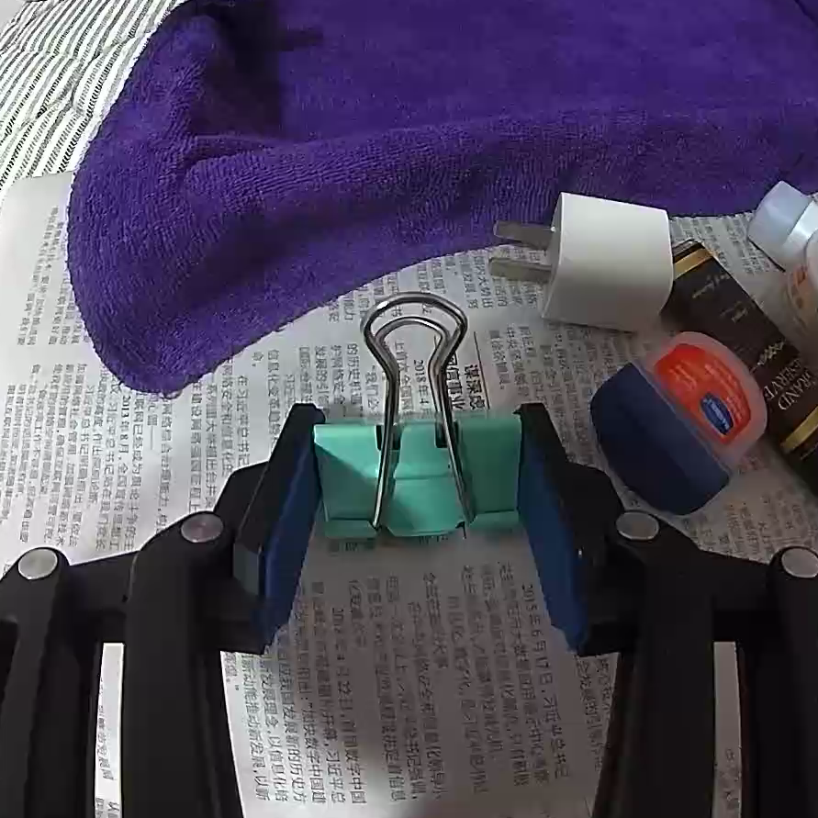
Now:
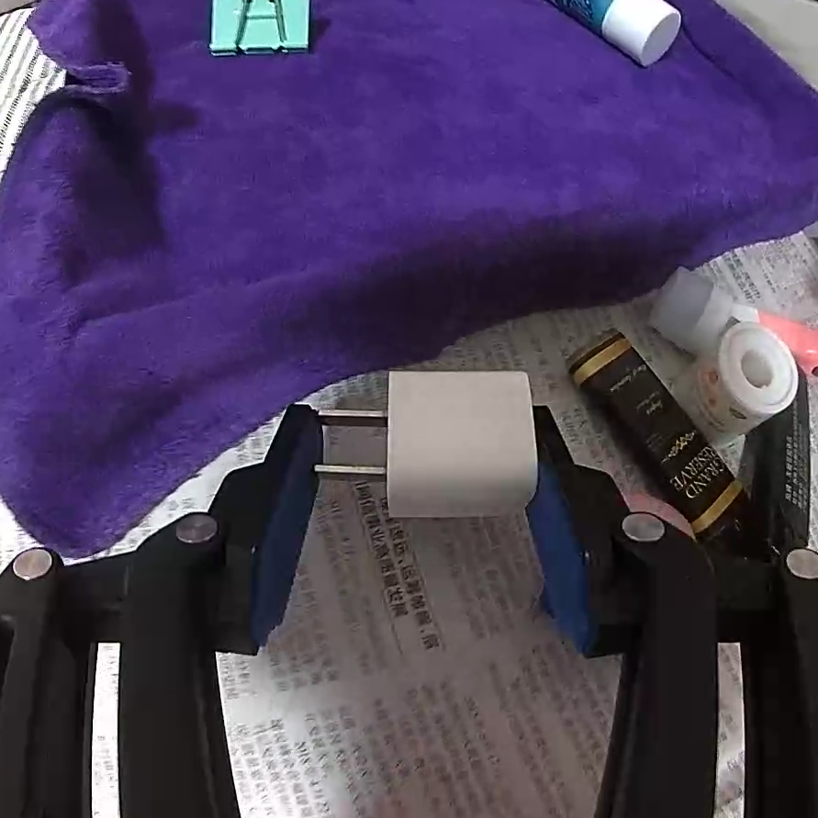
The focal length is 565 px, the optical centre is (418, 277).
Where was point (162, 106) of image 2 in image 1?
[289, 32]
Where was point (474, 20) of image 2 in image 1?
out of view
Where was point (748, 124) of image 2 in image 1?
out of view
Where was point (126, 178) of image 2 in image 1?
[254, 82]
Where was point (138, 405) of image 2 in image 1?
[239, 234]
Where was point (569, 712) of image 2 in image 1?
hidden
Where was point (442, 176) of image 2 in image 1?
[551, 95]
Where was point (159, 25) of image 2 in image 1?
out of view
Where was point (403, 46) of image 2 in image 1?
out of view
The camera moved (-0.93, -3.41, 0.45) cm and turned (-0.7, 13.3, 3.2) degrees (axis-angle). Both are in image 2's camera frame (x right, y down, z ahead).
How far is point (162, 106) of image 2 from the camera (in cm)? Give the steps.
Match in image 1: (289, 32)
Lens distortion: too large to triangulate
Estimated depth ~ 18.9 cm
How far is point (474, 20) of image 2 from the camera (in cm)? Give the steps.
Match in image 1: out of view, so can't triangulate
Estimated depth ~ 25.5 cm
